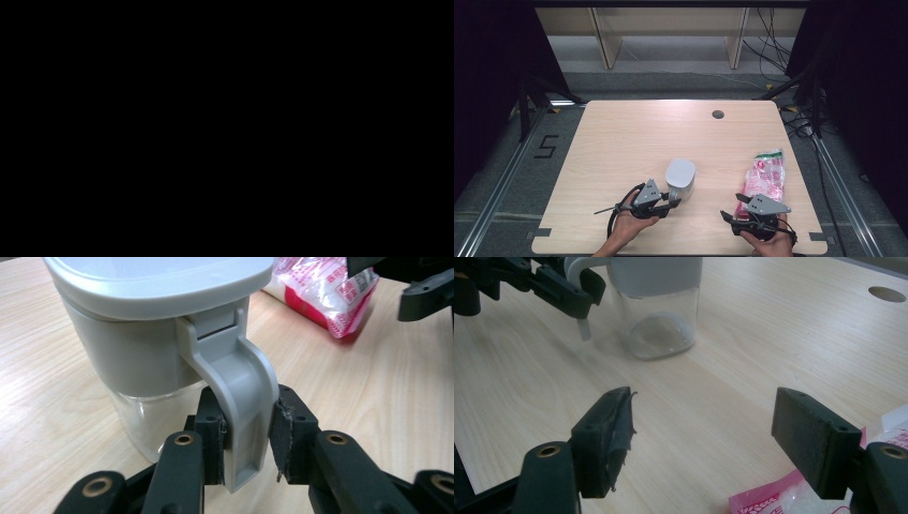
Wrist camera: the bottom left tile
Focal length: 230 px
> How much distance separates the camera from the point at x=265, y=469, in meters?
Close to 0.147 meters.
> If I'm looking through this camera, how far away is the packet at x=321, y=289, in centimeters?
Close to 25.2 centimeters.
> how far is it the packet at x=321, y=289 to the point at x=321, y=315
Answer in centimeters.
That's roughly 2.8 centimeters.
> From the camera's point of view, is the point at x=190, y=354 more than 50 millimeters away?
yes
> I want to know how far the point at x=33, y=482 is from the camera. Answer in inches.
About 5.2 inches.
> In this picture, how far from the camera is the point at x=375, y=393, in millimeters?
Around 200 millimeters.
